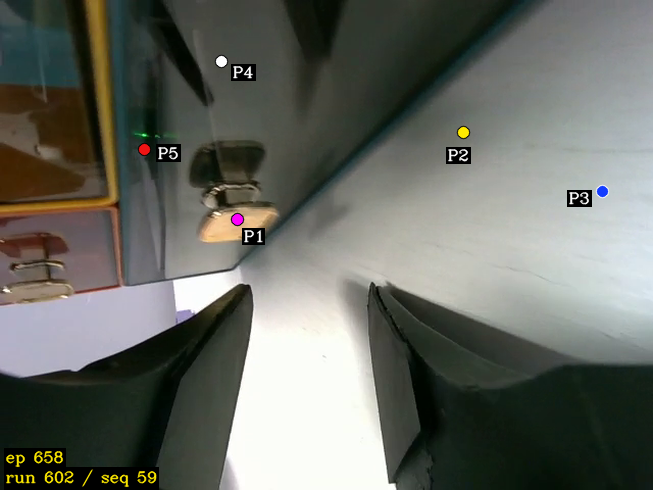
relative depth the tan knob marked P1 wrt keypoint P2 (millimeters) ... 44
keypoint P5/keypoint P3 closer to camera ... keypoint P3
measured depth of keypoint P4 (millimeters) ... 82
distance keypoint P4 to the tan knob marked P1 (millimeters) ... 75
